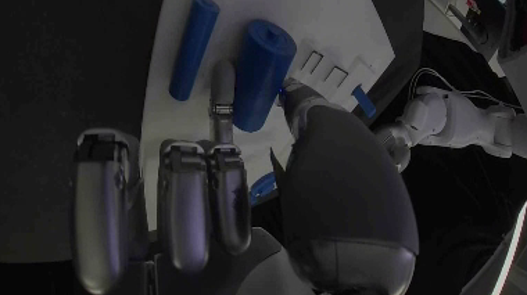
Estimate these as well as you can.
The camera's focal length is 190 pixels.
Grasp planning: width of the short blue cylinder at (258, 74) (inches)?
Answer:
1.2 in
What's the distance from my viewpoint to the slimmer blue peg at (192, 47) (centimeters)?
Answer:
8.7 cm
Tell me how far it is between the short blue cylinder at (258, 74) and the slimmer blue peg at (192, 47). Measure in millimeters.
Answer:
39 mm
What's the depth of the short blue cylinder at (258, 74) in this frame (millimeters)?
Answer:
106 mm
